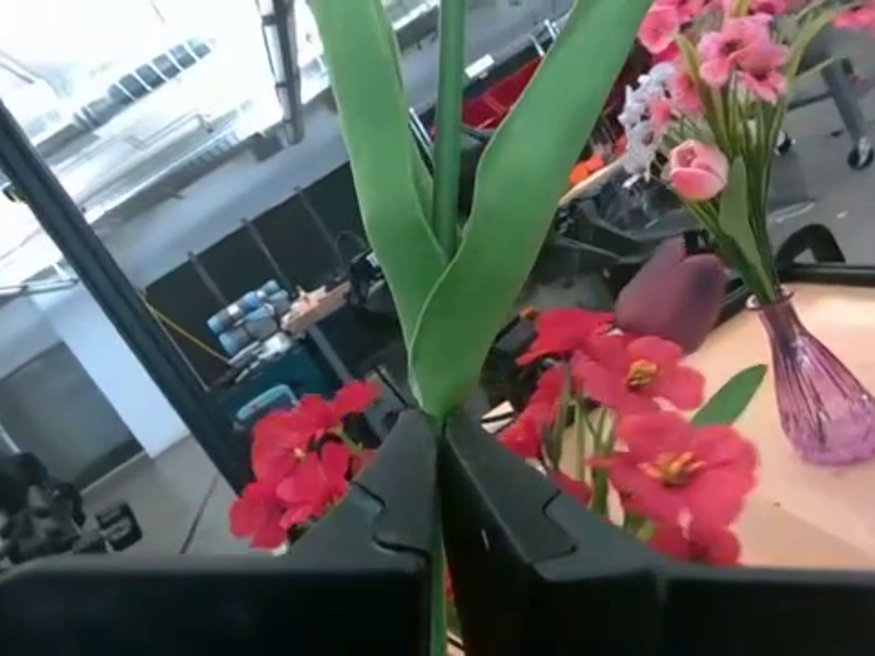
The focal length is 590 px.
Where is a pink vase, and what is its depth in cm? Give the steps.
Pixel: (835, 425)
Edge pixels: (767, 333), (864, 462)
Span in pixels = √((864 - 767)² + (462 - 333)²) = 161 px
Real span ≈ 12.1 cm
Distance from the camera = focal length · real span / span in pixels = 590 · 12.1 / 161 = 44.3 cm
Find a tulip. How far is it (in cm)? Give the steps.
Pixel: (697, 163)
Edge pixels: (669, 165), (726, 177)
Span in pixels = √((726 - 669)² + (177 - 165)²) = 58 px
Real span ≈ 3.7 cm
Distance from the camera = focal length · real span / span in pixels = 590 · 3.7 / 58 = 37.6 cm
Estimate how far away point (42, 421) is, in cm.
440.8
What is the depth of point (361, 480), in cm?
7.5
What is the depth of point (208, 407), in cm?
70.2
